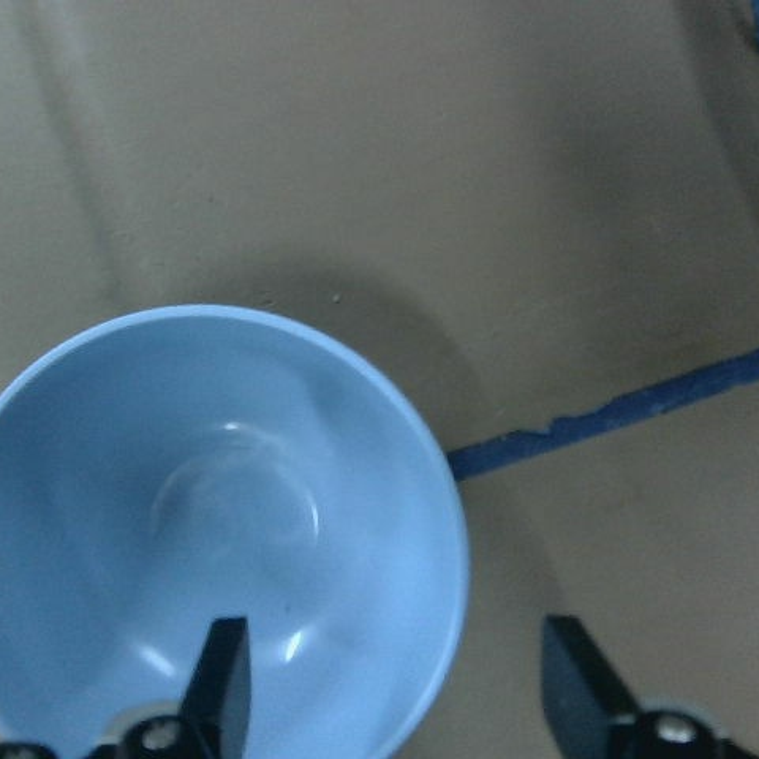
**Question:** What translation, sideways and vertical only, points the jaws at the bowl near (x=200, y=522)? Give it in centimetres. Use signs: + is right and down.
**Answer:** (-6.0, -0.3)

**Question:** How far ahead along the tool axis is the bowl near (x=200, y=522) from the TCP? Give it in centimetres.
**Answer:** 7.9

